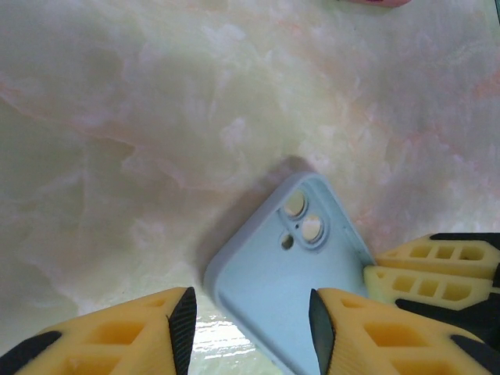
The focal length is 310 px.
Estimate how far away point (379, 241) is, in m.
0.187
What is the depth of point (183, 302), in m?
0.078
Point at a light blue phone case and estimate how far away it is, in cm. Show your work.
Position in the image: (261, 281)
Opposite edges: (246, 335), (351, 223)
Span in the image = √((351 - 246)² + (335 - 223)²) = 154 px
True span ≈ 7.7 cm
Distance from the camera = focal length · true span / span in the image = 310 · 7.7 / 154 = 15.5 cm
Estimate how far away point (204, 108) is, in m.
0.123
